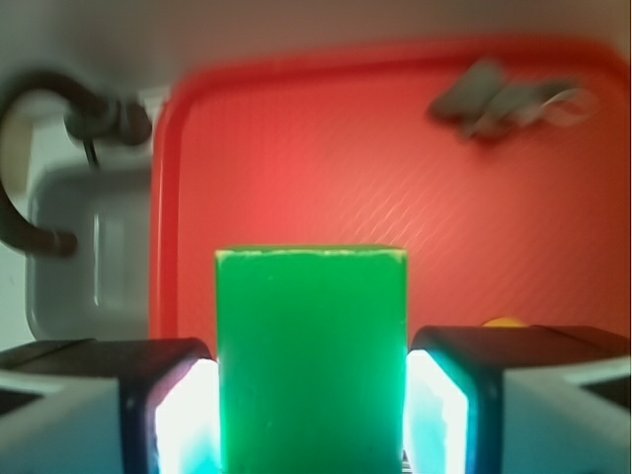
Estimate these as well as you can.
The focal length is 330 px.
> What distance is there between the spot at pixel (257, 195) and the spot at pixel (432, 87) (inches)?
Looks like 6.8 in.
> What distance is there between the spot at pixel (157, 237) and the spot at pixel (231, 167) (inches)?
Looks like 3.6 in.
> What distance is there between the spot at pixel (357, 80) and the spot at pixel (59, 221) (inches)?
Looks like 13.2 in.
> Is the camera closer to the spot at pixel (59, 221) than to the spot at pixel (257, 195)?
No
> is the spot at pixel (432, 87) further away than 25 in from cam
No
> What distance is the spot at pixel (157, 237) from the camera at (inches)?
It's about 11.3 in away.
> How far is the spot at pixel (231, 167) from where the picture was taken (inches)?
11.5 in.
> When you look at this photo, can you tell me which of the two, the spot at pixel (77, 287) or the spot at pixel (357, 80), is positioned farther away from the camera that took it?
The spot at pixel (77, 287), it's more distant.
